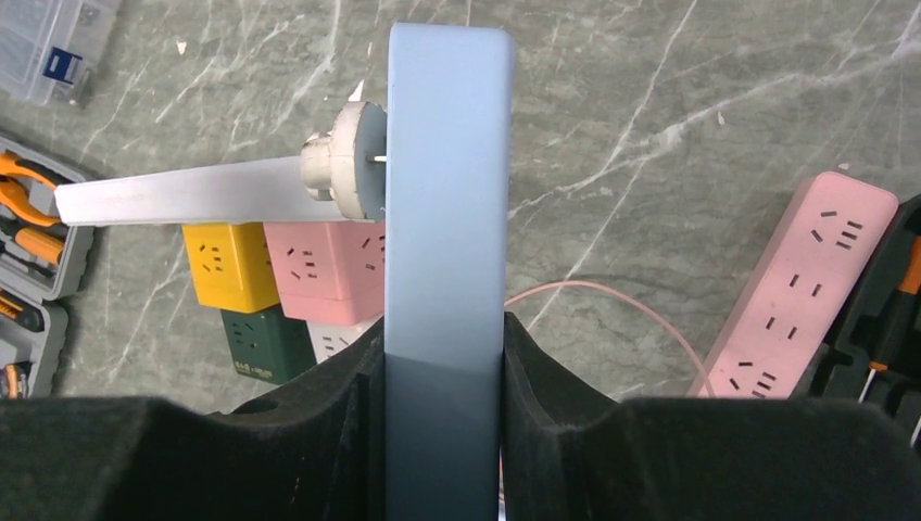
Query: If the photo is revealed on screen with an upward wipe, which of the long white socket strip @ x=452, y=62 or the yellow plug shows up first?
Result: The yellow plug.
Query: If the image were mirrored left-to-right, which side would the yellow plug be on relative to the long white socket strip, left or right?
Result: Right.
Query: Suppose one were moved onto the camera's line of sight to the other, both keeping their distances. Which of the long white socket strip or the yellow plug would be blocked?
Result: The yellow plug.
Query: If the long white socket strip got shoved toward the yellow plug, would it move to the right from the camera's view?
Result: No.
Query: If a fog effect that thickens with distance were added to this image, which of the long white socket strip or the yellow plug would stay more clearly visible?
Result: The long white socket strip.
